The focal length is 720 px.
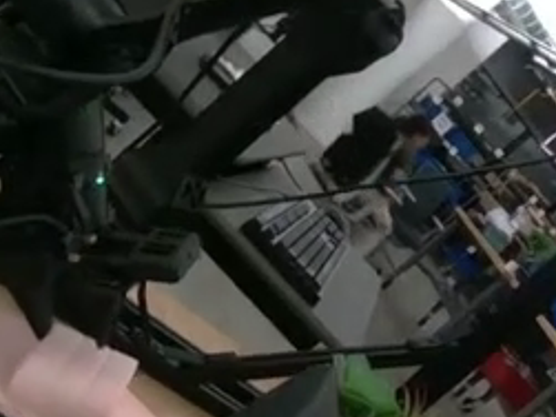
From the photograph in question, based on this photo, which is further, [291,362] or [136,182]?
[291,362]

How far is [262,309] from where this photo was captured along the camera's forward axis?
1060 millimetres

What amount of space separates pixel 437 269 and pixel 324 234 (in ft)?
11.470

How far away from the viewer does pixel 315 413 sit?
9.0 centimetres

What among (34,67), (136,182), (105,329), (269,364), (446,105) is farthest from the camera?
(446,105)

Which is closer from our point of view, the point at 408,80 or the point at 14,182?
the point at 14,182

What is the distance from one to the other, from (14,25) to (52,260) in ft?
0.469

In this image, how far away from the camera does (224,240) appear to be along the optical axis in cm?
104.7

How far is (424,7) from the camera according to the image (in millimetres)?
5004

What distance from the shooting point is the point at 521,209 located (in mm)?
4557

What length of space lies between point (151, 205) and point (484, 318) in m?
0.382

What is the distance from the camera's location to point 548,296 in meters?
0.769

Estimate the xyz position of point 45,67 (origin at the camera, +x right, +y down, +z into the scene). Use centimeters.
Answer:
(-12.7, -7.8, 45.9)

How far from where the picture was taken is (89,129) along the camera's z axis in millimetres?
497

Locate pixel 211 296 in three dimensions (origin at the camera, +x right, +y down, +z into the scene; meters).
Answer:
(-0.085, 0.120, 1.020)

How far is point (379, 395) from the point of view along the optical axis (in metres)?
0.705

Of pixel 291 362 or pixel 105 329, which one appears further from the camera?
pixel 291 362

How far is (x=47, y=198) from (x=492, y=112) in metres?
4.713

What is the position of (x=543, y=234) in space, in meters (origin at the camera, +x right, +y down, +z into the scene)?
(1.715, 0.151, 4.448)

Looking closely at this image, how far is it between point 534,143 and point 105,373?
4.683 m

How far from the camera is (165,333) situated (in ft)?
2.583

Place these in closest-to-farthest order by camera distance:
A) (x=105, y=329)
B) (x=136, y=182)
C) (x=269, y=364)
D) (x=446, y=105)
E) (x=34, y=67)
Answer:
1. (x=34, y=67)
2. (x=105, y=329)
3. (x=136, y=182)
4. (x=269, y=364)
5. (x=446, y=105)

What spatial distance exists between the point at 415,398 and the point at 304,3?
42.3 cm
